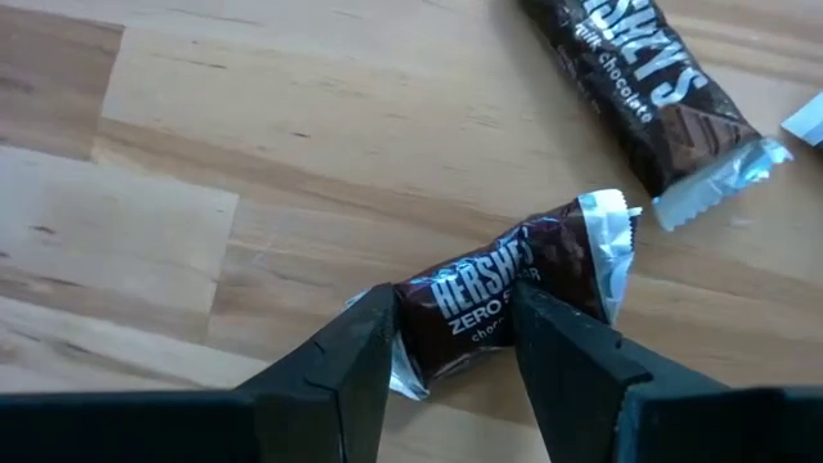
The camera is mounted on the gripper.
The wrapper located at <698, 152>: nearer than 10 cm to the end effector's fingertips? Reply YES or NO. YES
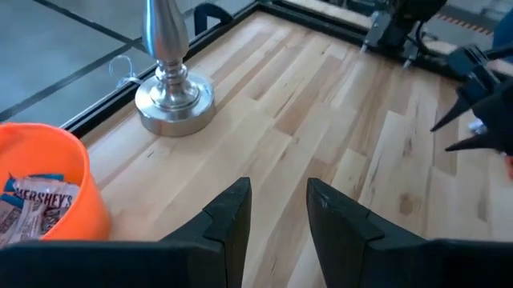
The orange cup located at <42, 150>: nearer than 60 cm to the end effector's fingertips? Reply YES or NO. YES
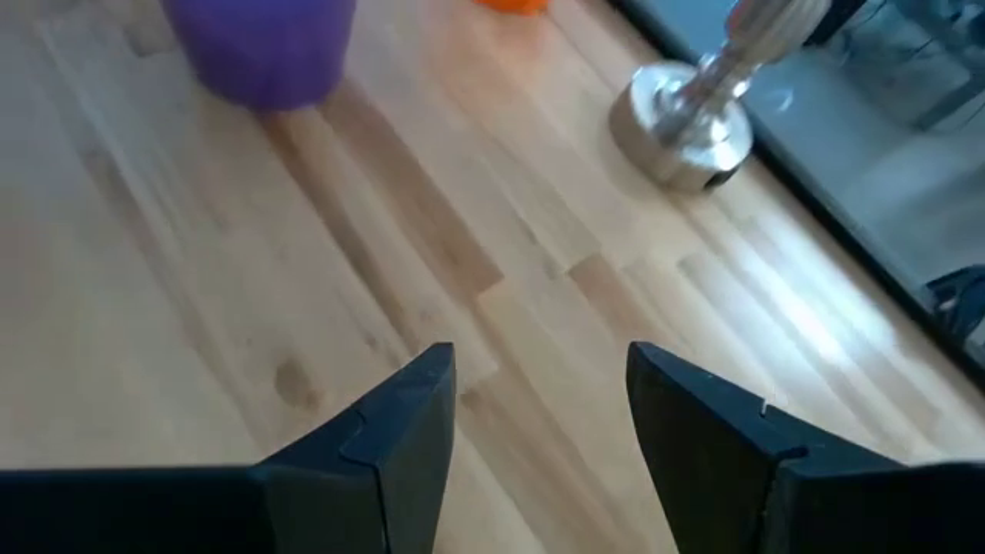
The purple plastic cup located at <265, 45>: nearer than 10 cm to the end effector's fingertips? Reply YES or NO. NO
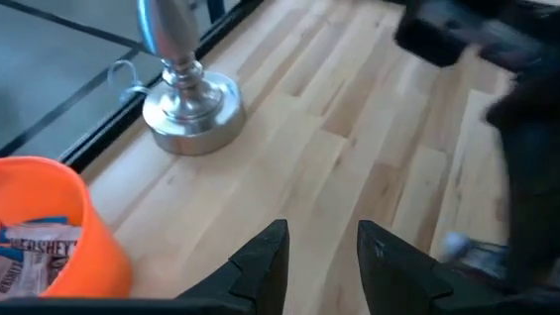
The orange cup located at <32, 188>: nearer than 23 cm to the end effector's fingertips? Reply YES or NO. NO
